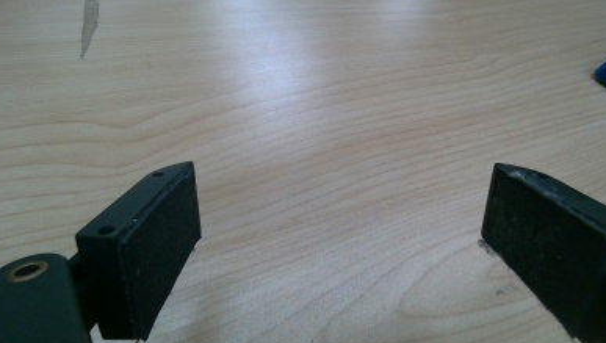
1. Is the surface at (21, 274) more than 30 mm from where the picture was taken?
yes
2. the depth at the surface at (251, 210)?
137 mm
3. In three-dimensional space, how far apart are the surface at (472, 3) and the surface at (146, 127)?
285 mm
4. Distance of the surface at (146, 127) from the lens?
163 mm
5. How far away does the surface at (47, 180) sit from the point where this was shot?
139 mm
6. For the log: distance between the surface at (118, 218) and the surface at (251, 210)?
73 mm
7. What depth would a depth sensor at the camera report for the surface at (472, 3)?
292 mm
